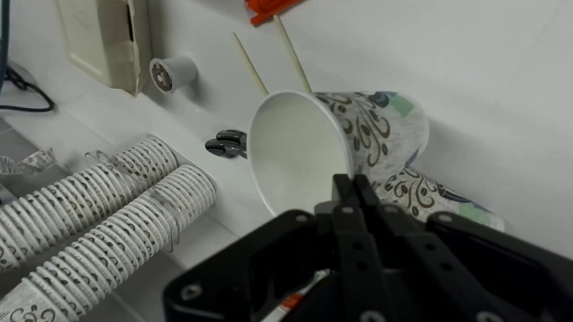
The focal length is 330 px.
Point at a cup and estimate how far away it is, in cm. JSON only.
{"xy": [363, 132], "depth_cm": 18.5}
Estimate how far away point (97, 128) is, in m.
0.770
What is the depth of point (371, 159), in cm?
18.8
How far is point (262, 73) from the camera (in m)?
0.395
